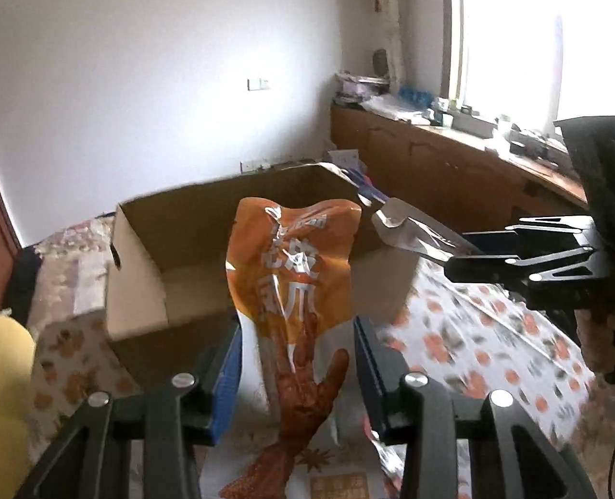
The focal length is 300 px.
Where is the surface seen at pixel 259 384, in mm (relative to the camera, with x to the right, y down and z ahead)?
(-19, 56, 112)

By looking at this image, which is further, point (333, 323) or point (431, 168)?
point (431, 168)

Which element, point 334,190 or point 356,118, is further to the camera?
point 356,118

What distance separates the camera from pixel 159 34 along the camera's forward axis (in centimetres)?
128.0

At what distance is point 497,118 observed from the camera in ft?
4.41

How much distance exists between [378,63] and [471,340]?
2376 mm

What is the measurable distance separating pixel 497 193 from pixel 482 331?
3.894 feet

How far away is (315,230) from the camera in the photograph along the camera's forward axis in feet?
0.48

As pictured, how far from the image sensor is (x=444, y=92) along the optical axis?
1638 mm

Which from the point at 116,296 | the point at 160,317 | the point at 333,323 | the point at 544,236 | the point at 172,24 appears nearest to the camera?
the point at 333,323

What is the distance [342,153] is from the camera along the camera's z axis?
6.766 ft

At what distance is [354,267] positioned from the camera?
25.2cm

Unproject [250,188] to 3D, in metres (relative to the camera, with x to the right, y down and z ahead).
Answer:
(-0.083, -0.089, 0.420)

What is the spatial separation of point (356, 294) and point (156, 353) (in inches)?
7.25

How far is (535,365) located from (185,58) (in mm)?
2087

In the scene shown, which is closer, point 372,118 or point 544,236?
point 544,236

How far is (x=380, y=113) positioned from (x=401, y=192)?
539 mm

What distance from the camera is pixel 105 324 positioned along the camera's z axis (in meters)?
0.18

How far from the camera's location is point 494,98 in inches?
56.88

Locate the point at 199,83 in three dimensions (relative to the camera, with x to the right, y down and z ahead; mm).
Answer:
(-693, -1073, 1598)

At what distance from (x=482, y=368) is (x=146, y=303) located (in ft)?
1.31

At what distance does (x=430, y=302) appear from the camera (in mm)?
385

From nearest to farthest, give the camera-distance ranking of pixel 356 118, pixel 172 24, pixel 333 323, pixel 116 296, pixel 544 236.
pixel 333 323 < pixel 544 236 < pixel 116 296 < pixel 172 24 < pixel 356 118
